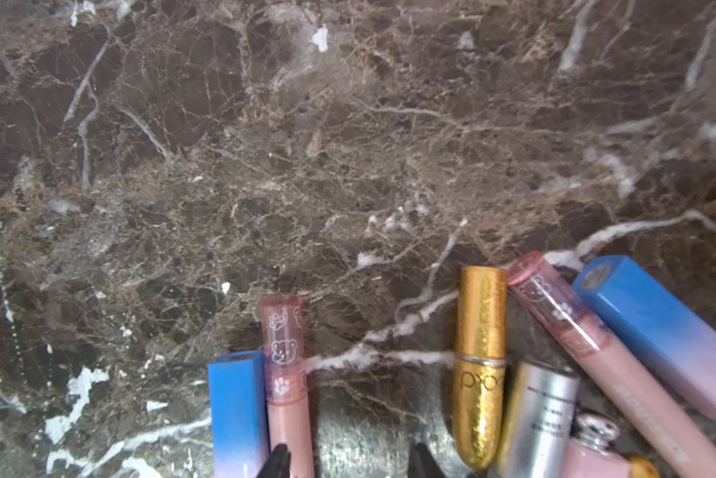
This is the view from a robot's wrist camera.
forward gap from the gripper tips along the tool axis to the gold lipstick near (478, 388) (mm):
27
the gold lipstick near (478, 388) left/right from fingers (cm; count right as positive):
+5.0
